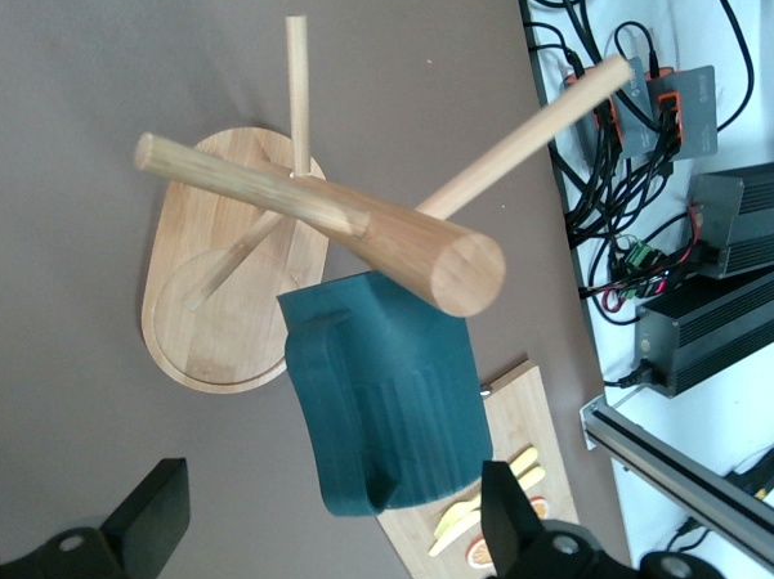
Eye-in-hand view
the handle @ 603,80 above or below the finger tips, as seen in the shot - Above.
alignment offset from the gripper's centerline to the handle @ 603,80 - 3.3 inches right / 5.2 inches up.
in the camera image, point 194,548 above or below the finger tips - Below.
